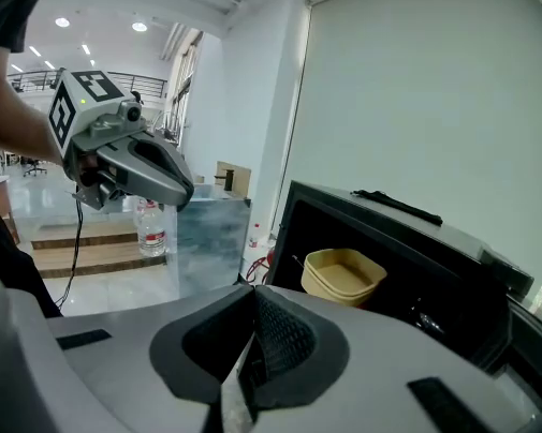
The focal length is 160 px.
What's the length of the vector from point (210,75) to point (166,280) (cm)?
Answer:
About 253.1 cm apart.
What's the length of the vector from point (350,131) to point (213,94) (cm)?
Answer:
About 171.6 cm apart.
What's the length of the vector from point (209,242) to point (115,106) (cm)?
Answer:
About 101.4 cm apart.
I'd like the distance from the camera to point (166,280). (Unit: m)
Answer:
Its depth is about 1.216 m.
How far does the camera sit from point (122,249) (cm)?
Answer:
About 121.2 cm from the camera.
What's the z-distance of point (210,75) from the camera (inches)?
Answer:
Approximately 65.2 in.
